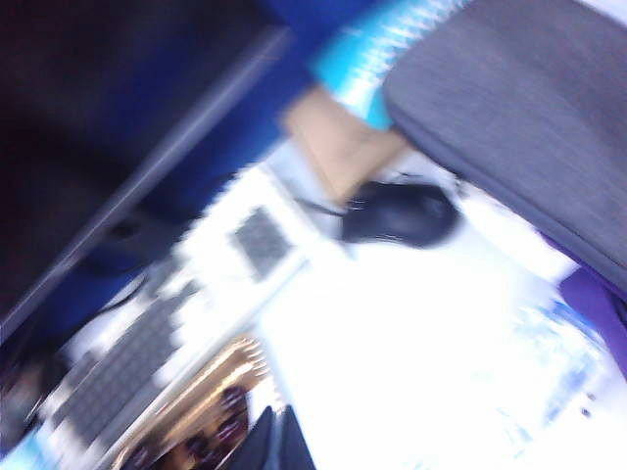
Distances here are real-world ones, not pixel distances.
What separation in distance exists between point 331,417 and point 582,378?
21.1 cm

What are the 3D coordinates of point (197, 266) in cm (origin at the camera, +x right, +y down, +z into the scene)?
(-14.6, 4.0, 53.5)

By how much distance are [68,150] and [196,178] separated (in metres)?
0.243

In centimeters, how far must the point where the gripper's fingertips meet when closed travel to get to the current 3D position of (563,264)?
26.8

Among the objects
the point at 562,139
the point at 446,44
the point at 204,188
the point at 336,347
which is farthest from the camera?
the point at 204,188

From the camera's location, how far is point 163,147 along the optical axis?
0.401m

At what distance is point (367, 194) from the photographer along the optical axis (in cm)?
44.5

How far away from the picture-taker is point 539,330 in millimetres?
339

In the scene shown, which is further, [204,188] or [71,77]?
[204,188]

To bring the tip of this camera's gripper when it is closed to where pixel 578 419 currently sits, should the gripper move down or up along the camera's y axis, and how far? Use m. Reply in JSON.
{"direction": "down", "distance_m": 0.089}

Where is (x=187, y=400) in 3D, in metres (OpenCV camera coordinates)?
(-0.148, 0.188, 0.503)

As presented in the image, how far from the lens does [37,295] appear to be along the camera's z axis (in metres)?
0.461

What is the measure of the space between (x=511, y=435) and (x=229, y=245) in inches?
13.33

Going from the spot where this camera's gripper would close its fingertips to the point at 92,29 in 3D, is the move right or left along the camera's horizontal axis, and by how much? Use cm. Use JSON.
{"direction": "left", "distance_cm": 15.3}

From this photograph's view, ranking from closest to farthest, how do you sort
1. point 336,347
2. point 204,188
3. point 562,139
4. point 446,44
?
1. point 562,139
2. point 446,44
3. point 336,347
4. point 204,188

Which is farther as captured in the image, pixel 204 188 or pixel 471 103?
pixel 204 188

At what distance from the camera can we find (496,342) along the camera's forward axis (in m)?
0.354

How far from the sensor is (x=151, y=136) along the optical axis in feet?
1.280

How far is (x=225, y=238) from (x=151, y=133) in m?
0.168

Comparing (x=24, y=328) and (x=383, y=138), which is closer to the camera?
(x=383, y=138)

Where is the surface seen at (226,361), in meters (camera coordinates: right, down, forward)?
(-0.101, 0.140, 0.489)

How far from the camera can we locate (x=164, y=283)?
0.556 metres

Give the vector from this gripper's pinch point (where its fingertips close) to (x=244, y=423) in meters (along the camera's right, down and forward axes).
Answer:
(-0.065, 0.152, 0.350)

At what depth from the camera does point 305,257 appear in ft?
1.559

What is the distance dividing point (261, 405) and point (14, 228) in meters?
0.280

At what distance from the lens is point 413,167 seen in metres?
0.461

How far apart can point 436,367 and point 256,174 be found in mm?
293
